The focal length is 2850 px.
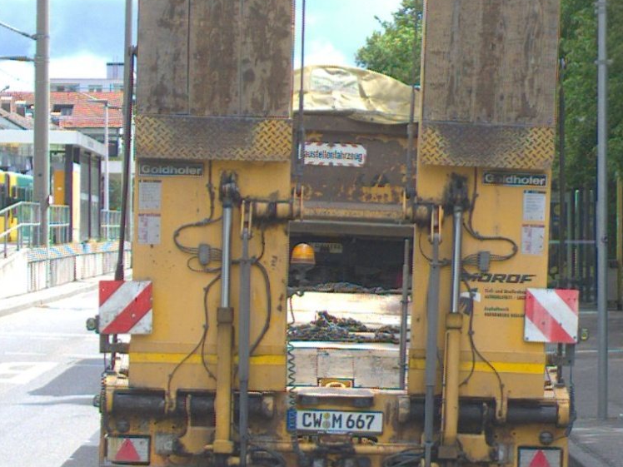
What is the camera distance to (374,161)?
2545cm

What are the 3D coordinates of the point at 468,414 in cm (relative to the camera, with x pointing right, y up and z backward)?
(79, -91, -1440)

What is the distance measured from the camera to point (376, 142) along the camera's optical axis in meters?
25.5

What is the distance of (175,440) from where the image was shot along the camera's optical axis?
1458 cm

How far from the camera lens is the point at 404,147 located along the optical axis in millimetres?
25526

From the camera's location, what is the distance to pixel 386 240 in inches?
1004

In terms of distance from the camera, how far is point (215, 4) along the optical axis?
14.2m

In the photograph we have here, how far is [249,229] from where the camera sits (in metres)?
14.3

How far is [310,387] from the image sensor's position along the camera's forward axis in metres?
14.5

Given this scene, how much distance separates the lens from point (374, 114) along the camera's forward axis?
25451mm

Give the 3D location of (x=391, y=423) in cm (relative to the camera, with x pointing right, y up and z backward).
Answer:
(40, -96, -1452)
